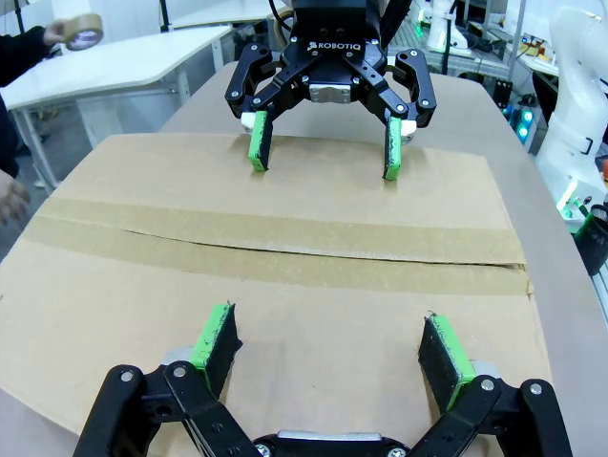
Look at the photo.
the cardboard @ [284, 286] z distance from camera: 0.169 m.
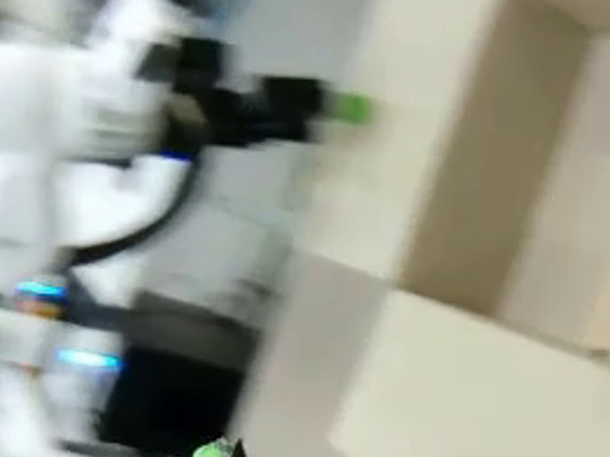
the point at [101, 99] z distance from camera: 0.604 m.
